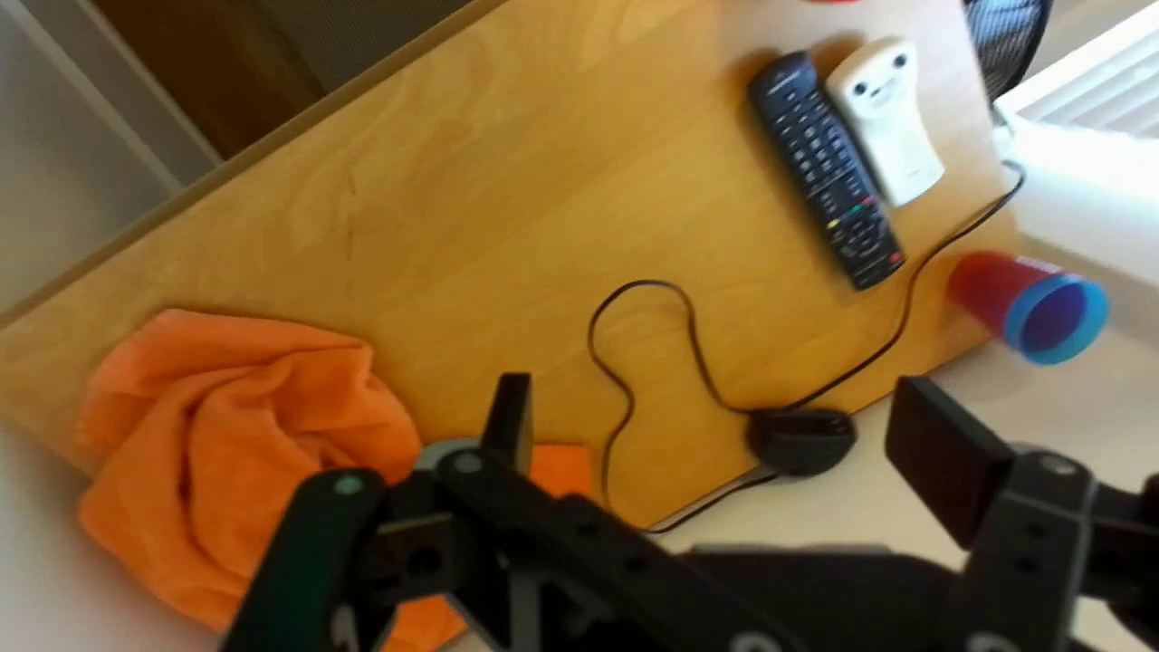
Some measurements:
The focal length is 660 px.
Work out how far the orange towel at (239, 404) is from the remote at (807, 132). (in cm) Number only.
47.1
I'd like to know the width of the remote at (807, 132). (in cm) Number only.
4.9
